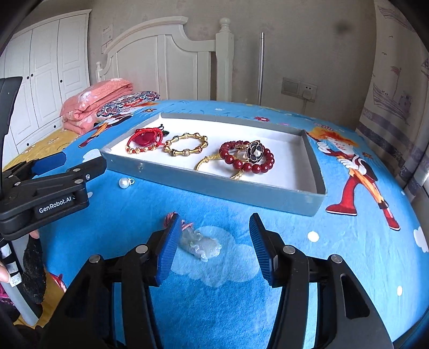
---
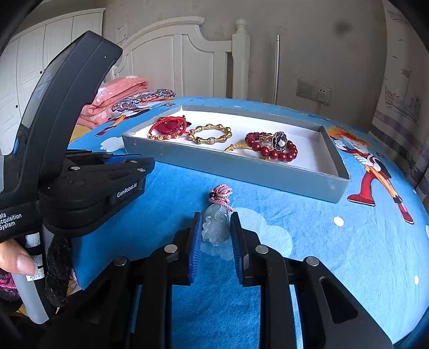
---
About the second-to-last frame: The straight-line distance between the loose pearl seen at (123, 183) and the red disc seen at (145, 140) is 102 mm.
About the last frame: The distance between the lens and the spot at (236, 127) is 289 mm.
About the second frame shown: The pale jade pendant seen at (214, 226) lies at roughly 121 mm from the camera.
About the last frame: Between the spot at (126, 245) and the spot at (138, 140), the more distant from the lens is the spot at (138, 140).
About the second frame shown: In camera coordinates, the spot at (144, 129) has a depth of 253 mm.
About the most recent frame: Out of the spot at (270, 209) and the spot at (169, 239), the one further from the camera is the spot at (270, 209).
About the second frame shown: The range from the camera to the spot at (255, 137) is 221 mm.
